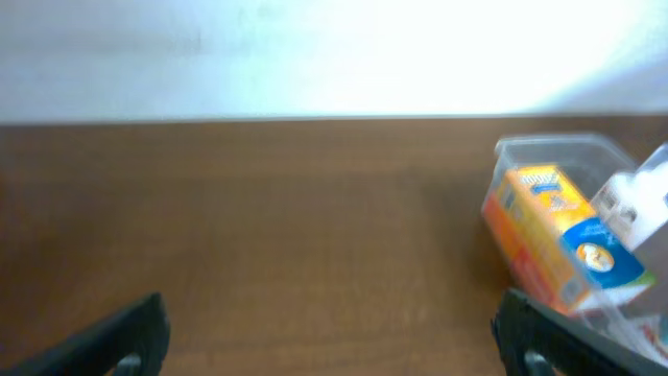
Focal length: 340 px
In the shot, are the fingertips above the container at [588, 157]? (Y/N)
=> N
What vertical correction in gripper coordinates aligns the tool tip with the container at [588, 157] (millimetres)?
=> down by 67
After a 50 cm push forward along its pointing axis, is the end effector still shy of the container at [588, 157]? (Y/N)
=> N
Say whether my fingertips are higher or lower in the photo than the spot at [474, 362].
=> higher
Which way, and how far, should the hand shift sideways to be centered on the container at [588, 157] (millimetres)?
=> right by 296
